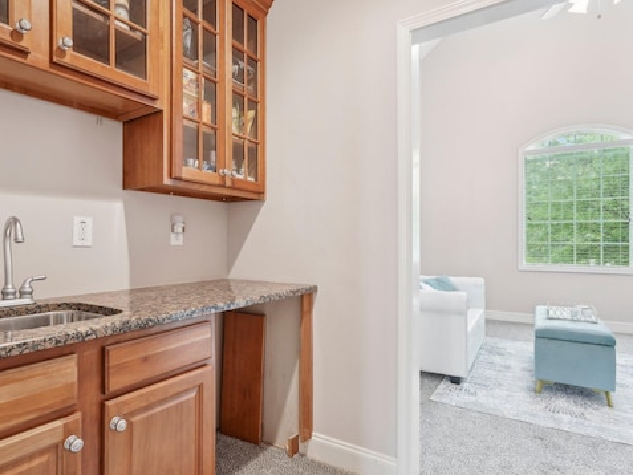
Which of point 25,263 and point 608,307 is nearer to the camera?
point 25,263

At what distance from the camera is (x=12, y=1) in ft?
3.51

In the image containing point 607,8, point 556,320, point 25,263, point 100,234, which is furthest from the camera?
point 607,8

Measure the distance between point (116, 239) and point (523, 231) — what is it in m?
5.20

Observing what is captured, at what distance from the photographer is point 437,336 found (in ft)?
10.2

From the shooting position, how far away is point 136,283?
1.78m

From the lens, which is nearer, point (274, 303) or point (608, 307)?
point (274, 303)

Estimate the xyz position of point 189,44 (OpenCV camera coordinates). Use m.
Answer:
(-0.57, -0.86, 1.68)

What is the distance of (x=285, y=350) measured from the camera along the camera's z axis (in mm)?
2076

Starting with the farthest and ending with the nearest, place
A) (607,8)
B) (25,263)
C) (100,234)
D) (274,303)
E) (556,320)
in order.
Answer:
(607,8) → (556,320) → (274,303) → (100,234) → (25,263)

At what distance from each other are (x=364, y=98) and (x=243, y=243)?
1.04 meters

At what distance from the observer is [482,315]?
391 cm

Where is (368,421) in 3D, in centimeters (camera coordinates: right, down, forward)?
(24, 88, 184)

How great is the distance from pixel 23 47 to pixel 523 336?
16.7ft

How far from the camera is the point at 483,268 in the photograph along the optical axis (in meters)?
5.54

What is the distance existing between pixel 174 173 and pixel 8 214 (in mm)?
610

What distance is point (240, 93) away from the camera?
1.97 m

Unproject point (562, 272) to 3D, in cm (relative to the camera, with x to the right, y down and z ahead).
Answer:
(318, 46, 515)

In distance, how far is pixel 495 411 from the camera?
259cm

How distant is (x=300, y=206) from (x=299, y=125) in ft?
1.41

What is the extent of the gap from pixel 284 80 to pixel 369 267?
1.12m

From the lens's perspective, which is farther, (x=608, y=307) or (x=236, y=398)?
(x=608, y=307)

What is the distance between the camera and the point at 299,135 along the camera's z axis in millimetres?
2032
